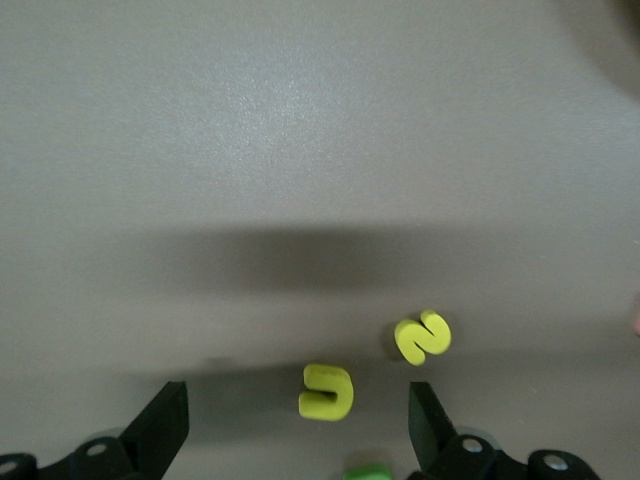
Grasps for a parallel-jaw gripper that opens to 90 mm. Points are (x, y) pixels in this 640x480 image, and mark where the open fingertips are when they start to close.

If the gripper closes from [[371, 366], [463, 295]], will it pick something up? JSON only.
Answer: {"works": true}

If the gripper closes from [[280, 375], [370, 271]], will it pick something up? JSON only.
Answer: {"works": false, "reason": "misses"}

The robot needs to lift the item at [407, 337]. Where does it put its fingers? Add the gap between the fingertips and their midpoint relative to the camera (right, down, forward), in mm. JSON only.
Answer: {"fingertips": [[378, 358], [464, 310]], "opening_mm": 47, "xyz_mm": [46, 43, 183]}

